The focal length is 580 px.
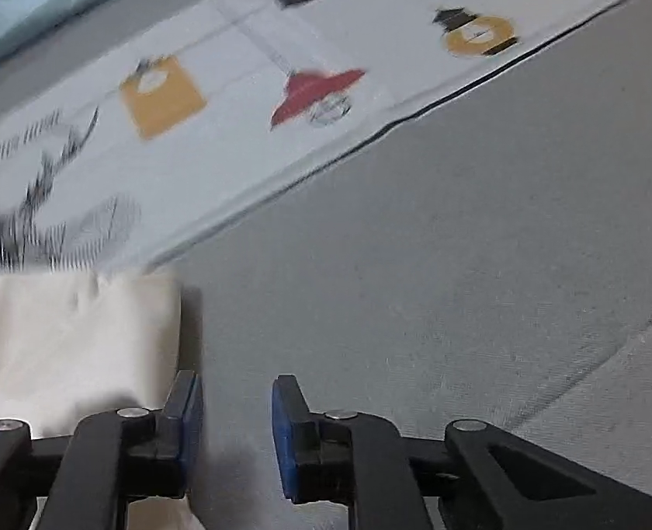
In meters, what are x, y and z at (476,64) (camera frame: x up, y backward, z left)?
(0.139, -0.386, -0.109)

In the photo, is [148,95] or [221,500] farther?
[148,95]

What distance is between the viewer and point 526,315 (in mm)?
268

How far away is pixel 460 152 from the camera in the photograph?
34.1cm

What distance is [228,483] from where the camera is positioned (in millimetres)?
253

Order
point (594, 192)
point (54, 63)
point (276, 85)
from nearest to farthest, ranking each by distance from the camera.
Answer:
point (594, 192), point (276, 85), point (54, 63)

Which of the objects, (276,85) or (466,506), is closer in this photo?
(466,506)

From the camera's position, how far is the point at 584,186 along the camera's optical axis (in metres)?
0.303

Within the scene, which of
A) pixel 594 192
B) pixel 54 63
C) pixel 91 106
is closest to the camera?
pixel 594 192

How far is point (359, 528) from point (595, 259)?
0.821ft

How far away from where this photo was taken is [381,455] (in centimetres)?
8.6

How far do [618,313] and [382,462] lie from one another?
0.216m

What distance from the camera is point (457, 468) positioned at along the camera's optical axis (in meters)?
0.085

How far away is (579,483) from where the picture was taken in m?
0.074

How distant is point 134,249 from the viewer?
0.362m

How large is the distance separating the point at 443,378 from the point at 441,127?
169mm

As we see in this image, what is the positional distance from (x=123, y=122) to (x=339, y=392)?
0.314 meters

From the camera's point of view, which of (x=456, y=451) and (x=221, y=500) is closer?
(x=456, y=451)

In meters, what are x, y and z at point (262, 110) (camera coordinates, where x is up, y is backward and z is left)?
(0.113, -0.414, 0.045)

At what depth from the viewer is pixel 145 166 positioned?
41.2 centimetres

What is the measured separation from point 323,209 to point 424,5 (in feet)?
0.743

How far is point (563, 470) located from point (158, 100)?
455mm

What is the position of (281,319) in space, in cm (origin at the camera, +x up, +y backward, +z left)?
(-2.8, -30.2, 2.3)
